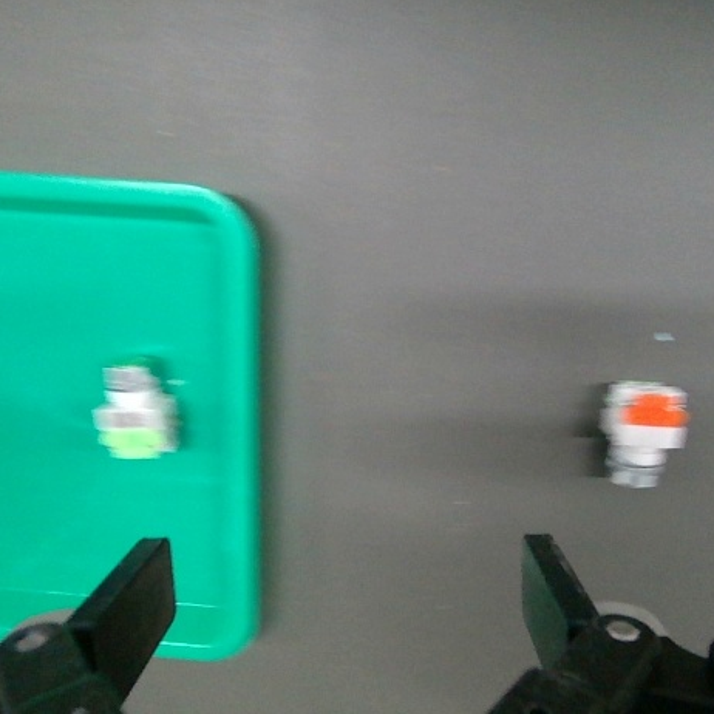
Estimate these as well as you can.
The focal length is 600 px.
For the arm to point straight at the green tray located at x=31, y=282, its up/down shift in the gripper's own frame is 3.4 inches up.
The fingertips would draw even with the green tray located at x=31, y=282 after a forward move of 9.1 inches.
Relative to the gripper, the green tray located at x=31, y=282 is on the left.
